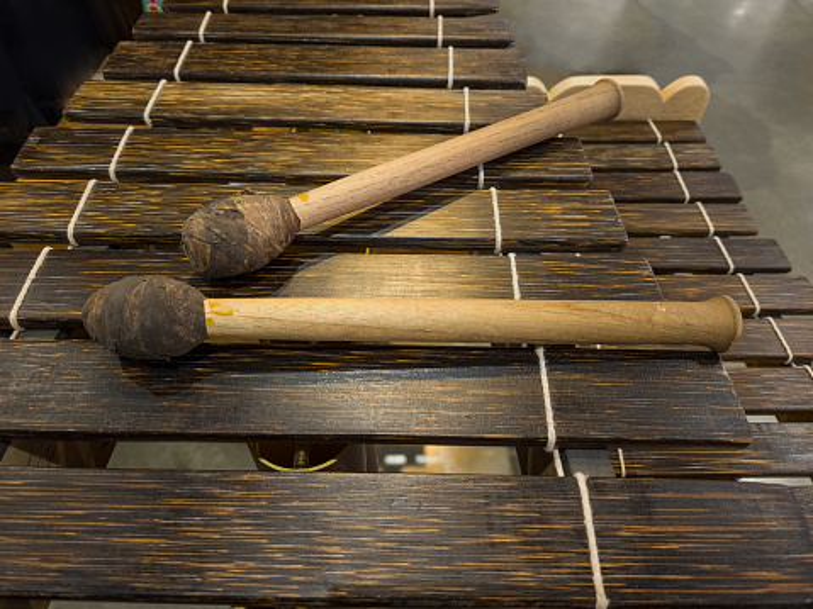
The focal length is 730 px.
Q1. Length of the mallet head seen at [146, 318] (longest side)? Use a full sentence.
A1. At full length, the mallet head seen at [146, 318] measures close to 5.4 cm.

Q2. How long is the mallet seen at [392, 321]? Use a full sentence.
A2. In real life, the mallet seen at [392, 321] is about 29.7 cm long.

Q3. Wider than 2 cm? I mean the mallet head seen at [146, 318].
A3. yep

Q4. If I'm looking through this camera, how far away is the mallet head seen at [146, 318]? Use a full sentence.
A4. The distance between the lens and the mallet head seen at [146, 318] is 32.0 cm.

